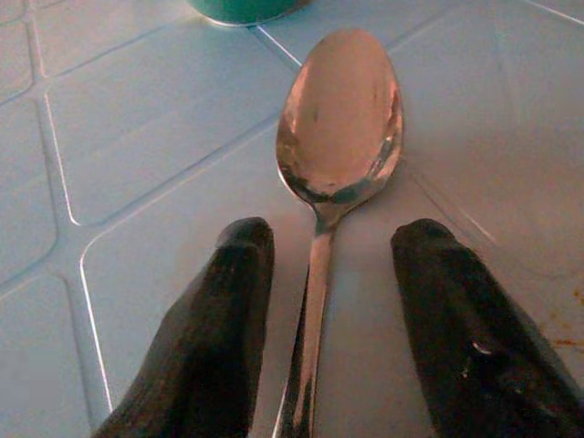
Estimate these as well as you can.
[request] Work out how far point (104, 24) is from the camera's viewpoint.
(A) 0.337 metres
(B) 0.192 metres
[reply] B
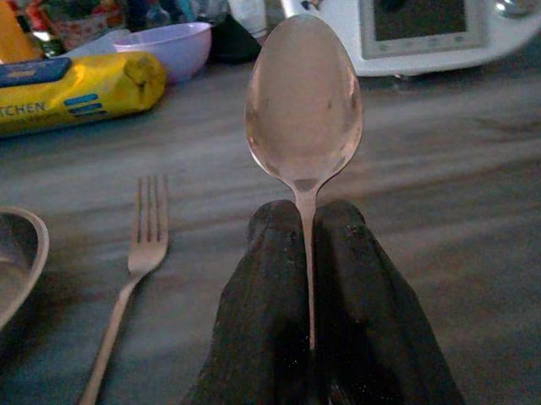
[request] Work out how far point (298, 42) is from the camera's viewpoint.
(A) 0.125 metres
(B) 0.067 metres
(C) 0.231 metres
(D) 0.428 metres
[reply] A
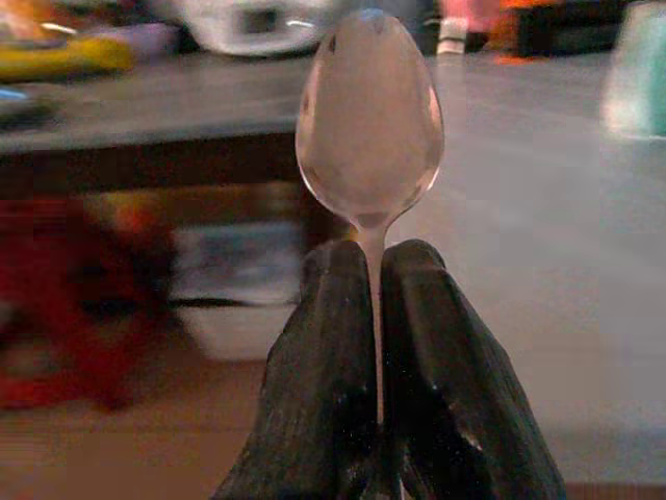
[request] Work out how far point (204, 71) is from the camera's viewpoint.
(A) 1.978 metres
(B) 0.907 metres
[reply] B
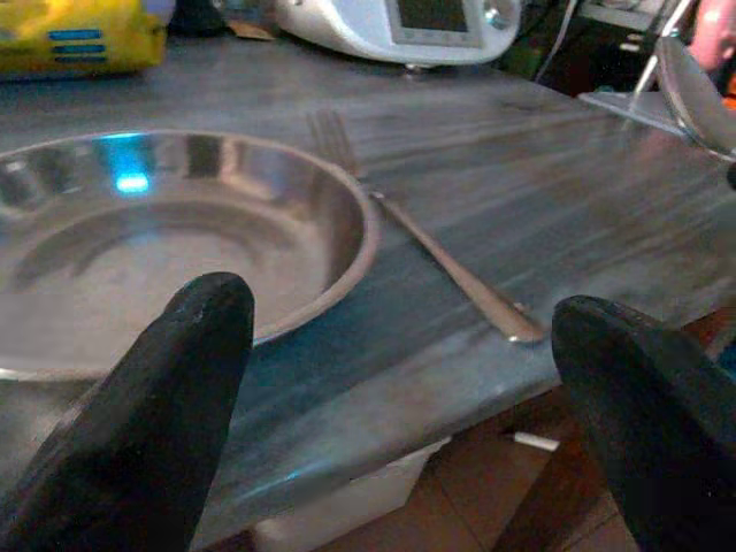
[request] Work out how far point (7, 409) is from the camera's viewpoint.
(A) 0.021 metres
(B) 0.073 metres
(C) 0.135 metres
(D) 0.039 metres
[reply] C
